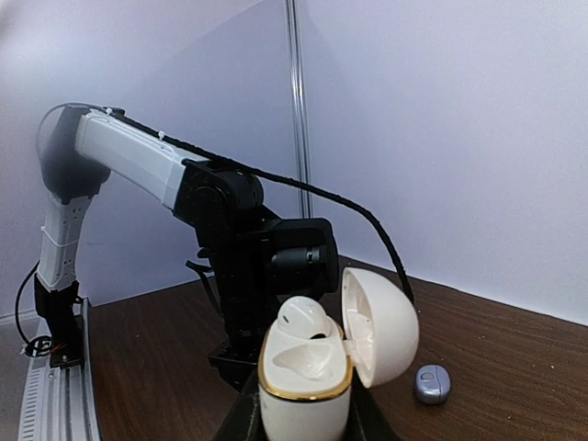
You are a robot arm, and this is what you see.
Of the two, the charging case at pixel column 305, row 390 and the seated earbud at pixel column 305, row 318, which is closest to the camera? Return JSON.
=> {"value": "charging case"}
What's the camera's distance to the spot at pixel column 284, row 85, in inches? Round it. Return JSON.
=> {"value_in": 37}
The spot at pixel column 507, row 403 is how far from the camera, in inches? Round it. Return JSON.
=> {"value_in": 11}
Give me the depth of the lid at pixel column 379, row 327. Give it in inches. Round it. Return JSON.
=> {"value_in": 3}
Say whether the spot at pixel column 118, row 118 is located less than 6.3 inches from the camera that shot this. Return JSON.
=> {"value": false}
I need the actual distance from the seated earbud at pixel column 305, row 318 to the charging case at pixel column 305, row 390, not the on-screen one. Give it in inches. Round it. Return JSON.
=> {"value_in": 1}
